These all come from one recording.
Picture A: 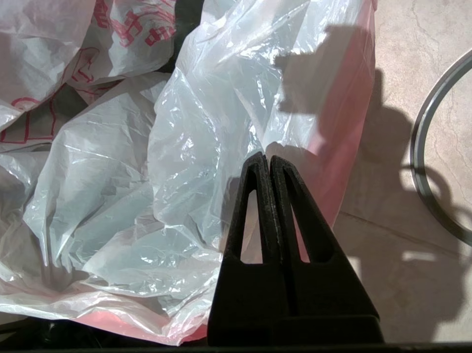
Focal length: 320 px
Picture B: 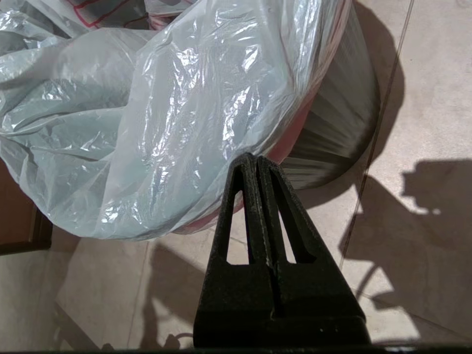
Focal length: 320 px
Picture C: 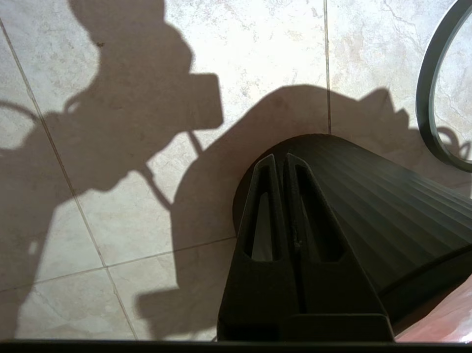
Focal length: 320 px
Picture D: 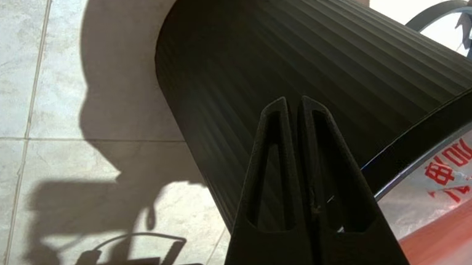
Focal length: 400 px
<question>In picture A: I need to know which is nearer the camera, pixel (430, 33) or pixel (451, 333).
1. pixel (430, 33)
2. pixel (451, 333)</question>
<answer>1.</answer>
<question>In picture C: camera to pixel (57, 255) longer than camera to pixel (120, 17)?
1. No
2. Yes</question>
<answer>2.</answer>
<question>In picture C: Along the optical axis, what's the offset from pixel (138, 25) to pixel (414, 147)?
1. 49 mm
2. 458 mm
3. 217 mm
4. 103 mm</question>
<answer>4.</answer>
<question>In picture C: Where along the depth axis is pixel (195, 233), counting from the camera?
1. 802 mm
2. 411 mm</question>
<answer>2.</answer>
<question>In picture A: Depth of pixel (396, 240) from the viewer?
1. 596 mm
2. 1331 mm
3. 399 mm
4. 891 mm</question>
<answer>3.</answer>
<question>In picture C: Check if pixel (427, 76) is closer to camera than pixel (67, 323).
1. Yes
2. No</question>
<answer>1.</answer>
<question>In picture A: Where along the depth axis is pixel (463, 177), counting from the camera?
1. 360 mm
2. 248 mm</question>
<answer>1.</answer>
